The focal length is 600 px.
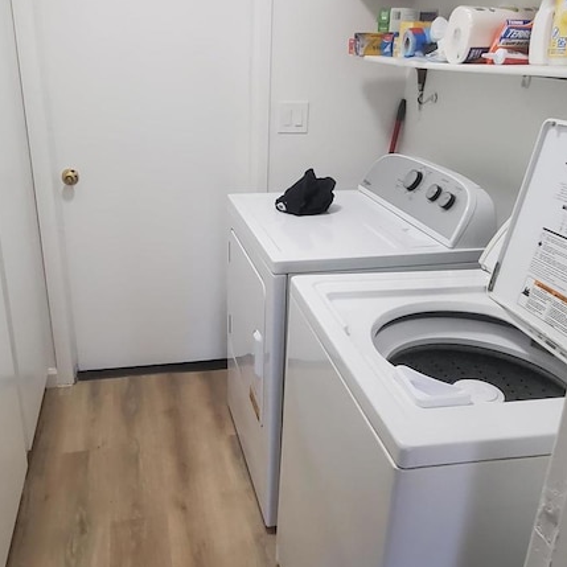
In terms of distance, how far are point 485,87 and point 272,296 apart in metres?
0.99

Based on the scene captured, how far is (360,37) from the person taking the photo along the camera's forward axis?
2218mm

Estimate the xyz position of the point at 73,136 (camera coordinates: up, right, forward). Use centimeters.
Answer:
(59, -84, 234)

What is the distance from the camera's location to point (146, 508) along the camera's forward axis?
6.64 ft

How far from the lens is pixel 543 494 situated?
0.67 m

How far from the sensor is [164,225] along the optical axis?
2.58m

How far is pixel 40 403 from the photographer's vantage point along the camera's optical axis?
94.9 inches

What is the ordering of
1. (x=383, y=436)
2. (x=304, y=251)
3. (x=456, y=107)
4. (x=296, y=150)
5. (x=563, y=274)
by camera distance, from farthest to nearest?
(x=296, y=150) > (x=456, y=107) > (x=304, y=251) > (x=563, y=274) > (x=383, y=436)

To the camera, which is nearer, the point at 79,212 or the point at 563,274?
the point at 563,274

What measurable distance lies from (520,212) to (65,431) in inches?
74.7

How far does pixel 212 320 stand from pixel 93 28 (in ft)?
4.37

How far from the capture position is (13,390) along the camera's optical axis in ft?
6.16

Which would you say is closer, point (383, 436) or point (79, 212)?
point (383, 436)

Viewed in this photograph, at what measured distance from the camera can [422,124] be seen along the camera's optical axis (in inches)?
95.1

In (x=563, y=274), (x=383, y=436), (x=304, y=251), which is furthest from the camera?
(x=304, y=251)

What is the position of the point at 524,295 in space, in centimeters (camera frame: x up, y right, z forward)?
(-3, 52, 135)

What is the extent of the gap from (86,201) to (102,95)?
1.42 feet

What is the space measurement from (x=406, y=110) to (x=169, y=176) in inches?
40.4

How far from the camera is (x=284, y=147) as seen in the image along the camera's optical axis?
253 cm

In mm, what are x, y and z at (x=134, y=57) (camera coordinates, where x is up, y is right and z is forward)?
(881, -583, 2303)

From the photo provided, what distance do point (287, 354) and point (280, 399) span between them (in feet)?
0.75

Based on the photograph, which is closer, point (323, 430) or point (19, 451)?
point (323, 430)

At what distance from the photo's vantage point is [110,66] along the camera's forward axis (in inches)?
90.2
